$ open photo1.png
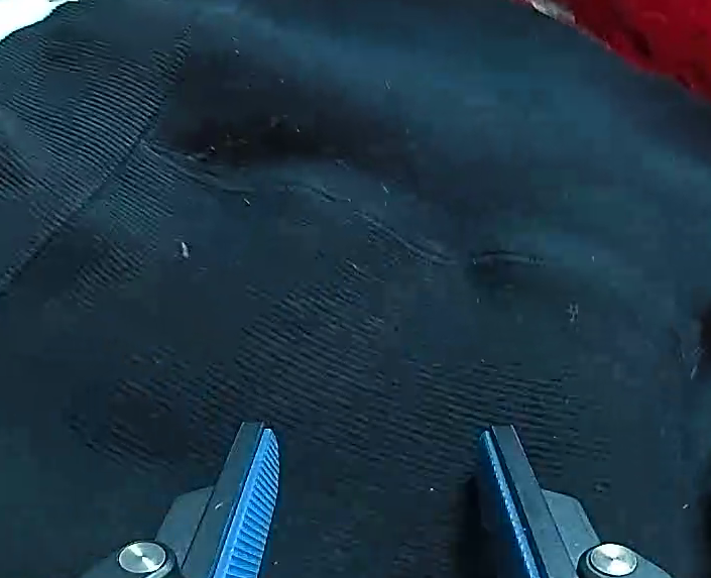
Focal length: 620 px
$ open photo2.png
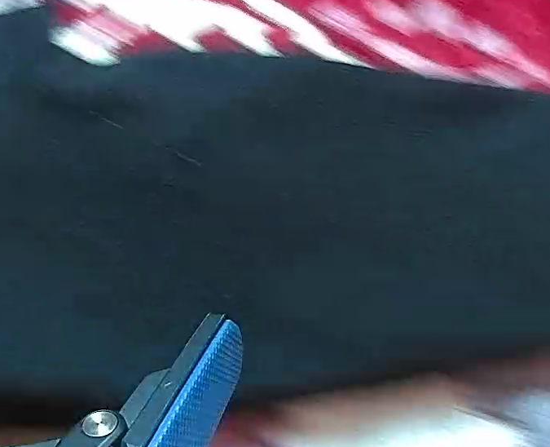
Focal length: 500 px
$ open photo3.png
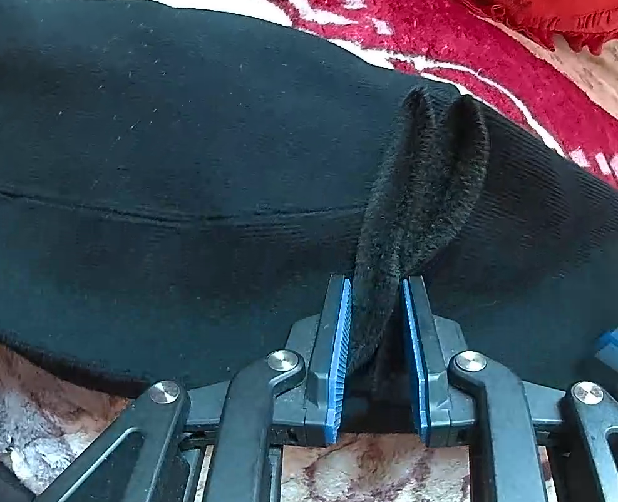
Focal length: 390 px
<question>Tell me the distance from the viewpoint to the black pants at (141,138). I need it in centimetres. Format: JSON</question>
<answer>{"result_cm": 12.0}</answer>
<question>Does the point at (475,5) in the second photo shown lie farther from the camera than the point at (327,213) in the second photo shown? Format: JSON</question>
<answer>{"result": true}</answer>
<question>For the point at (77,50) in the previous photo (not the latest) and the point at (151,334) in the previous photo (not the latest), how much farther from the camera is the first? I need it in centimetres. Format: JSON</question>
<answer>{"result_cm": 4.8}</answer>
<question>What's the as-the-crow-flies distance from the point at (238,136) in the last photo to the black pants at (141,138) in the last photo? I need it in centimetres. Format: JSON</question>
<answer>{"result_cm": 3.5}</answer>
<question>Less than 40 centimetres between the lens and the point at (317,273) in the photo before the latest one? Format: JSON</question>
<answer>{"result": true}</answer>
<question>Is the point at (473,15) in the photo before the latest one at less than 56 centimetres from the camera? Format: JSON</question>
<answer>{"result": true}</answer>
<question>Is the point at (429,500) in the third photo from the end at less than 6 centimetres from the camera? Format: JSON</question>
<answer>{"result": false}</answer>
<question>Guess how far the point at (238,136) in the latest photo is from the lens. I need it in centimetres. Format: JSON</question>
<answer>{"result_cm": 12.7}</answer>
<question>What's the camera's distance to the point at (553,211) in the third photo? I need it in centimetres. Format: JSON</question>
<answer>{"result_cm": 14.0}</answer>
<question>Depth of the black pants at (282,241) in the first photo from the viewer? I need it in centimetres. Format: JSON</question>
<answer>{"result_cm": 15.4}</answer>
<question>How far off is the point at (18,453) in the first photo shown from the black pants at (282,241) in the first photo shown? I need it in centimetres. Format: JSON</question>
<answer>{"result_cm": 8.1}</answer>
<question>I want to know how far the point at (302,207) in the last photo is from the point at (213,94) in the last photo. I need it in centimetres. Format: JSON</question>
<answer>{"result_cm": 5.2}</answer>
